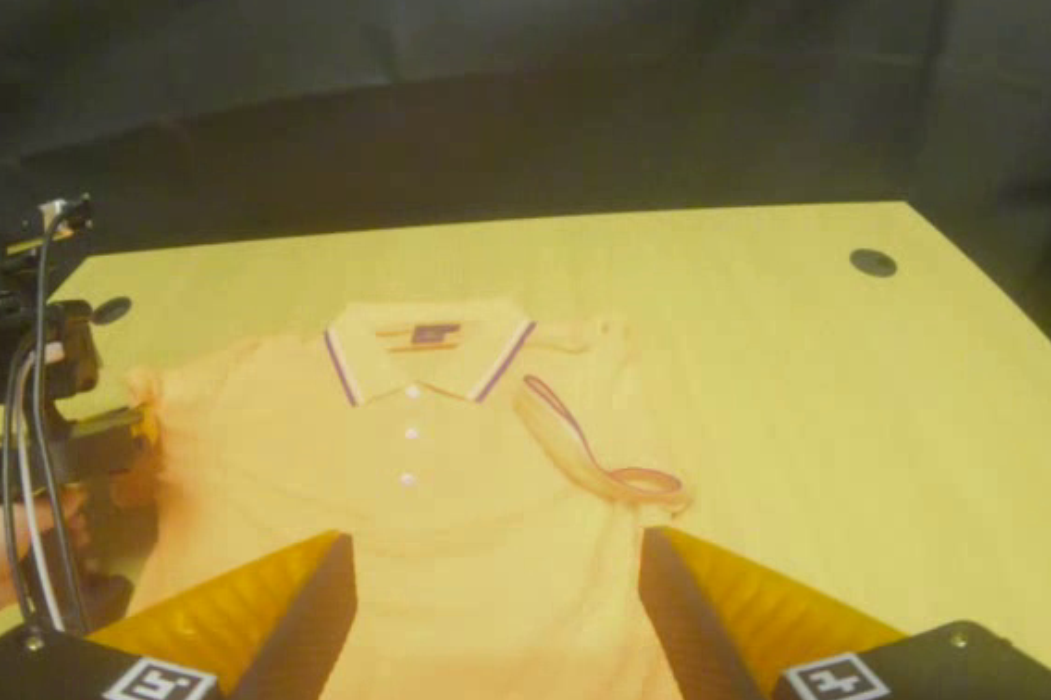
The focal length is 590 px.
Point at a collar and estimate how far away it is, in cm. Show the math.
Location: (482, 325)
Edge pixels: (330, 355), (519, 348)
Size in pixels = sqrt((519 - 330)**2 + (355 - 348)**2) = 189 px
Actual size ~ 15.5 cm
Depth = focal length * actual size / size in pixels = 590 * 15.5 / 189 = 48.4 cm
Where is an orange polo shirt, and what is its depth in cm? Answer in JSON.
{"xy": [441, 430], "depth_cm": 40.0}
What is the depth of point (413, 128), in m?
0.630
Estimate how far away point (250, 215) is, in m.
0.696
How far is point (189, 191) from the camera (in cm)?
67.7
